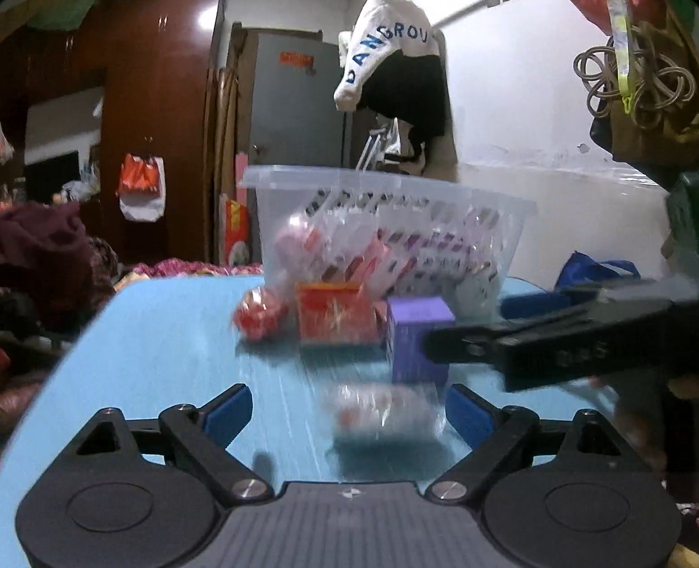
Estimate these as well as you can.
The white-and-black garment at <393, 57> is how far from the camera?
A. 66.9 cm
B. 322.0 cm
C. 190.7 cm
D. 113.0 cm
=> D
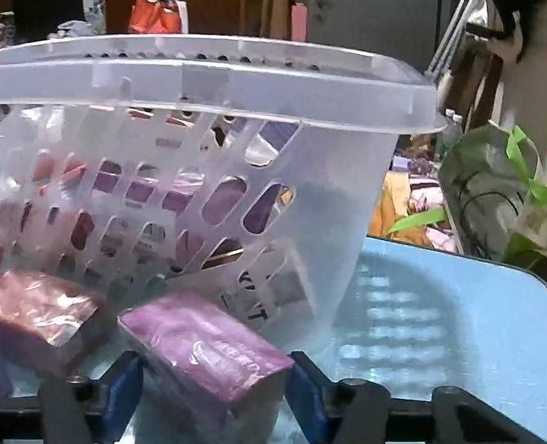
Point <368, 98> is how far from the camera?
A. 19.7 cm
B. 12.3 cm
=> B
